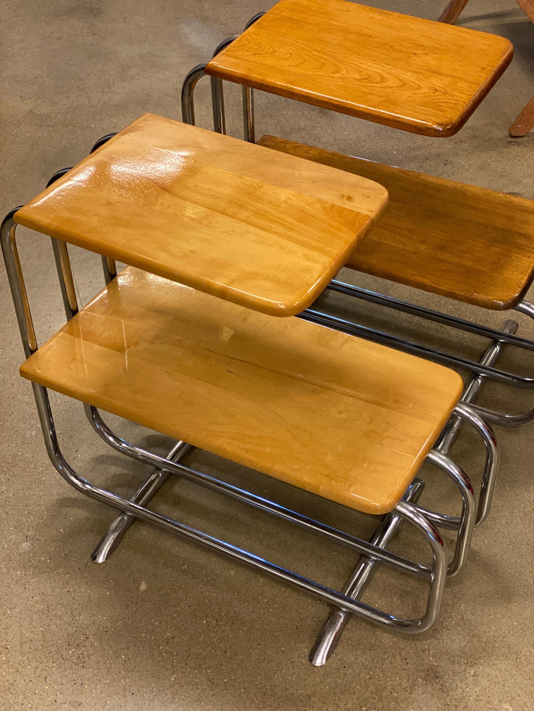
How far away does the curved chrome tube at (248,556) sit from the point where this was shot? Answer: Around 1.53 meters.
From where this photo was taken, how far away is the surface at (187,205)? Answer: Around 1.26 meters.
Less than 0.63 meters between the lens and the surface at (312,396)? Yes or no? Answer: No.
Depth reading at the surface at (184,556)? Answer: Around 1.62 meters.
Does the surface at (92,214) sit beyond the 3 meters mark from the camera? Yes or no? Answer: No.
